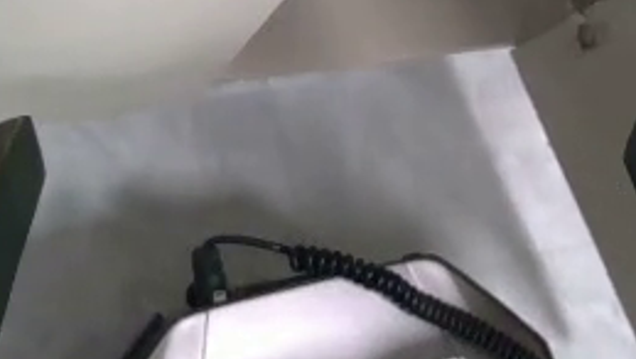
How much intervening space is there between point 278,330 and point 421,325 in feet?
0.417

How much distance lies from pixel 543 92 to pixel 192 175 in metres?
0.396

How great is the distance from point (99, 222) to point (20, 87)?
0.238 meters

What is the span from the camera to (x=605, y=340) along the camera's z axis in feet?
3.492

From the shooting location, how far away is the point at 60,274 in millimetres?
783

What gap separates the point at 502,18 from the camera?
86.9 cm

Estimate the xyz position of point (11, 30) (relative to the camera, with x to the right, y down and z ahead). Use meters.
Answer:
(-0.186, -0.090, 0.478)

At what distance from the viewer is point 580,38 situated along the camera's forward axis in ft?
2.707

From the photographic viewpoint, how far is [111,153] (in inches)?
31.91

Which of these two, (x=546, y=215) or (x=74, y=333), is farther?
(x=546, y=215)

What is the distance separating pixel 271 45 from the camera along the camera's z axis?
754mm

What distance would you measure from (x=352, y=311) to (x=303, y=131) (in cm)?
29.4

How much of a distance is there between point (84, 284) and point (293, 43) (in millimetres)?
315

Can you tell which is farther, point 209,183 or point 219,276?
point 209,183

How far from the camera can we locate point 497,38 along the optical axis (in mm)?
864

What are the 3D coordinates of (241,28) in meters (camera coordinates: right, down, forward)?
(-0.055, -0.110, 0.582)

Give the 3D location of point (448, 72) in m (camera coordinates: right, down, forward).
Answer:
(0.156, -0.129, 0.975)

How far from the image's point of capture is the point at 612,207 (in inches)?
33.93

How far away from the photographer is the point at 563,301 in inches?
40.88

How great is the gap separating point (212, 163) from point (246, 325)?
0.276 m
